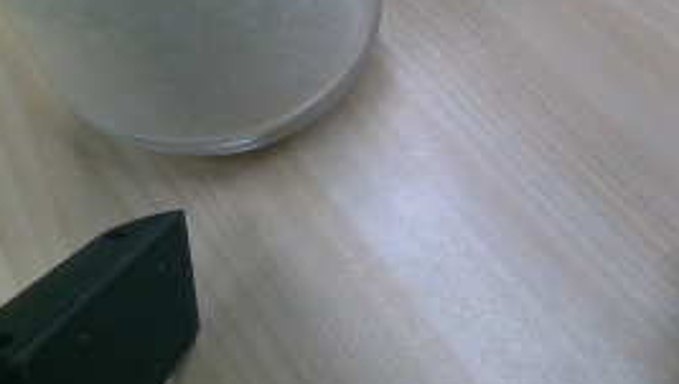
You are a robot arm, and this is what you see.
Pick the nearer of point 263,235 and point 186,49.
point 186,49
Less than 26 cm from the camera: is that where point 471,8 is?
Yes.
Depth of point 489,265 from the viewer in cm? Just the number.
12.9
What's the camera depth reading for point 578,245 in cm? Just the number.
12.9
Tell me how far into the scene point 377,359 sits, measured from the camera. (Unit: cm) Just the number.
12.2
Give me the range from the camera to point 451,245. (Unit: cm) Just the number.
13.3
